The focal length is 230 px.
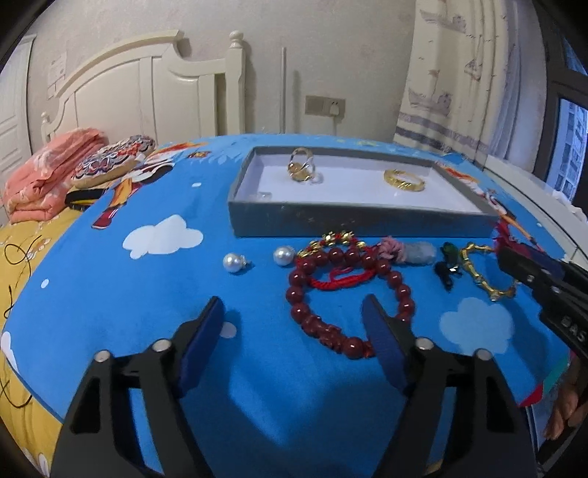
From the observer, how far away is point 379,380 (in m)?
0.093

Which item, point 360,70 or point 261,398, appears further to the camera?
point 360,70

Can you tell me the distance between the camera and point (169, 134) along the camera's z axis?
2.838ft

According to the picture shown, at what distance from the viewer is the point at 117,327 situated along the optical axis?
0.105m

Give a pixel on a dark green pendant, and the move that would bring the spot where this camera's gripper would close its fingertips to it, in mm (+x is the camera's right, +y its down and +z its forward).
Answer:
[449, 265], offset (130, -15, 24)

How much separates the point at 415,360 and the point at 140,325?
0.478 feet

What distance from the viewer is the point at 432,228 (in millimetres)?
182

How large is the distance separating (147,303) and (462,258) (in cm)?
25.4

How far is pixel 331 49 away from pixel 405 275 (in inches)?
39.29

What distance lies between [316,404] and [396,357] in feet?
0.146

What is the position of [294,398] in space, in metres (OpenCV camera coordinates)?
(0.001, 0.073, 0.087)

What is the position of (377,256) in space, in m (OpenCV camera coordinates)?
(0.060, 0.011, 0.155)

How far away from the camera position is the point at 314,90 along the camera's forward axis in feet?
2.664

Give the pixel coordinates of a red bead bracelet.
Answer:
(346,294)

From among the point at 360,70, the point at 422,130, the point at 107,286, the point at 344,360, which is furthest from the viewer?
the point at 360,70

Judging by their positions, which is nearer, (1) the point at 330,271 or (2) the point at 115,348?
(2) the point at 115,348

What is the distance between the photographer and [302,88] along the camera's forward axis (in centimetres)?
80.8

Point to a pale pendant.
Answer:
(419,253)

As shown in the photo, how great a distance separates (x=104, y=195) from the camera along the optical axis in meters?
0.247

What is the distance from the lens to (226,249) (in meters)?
0.171
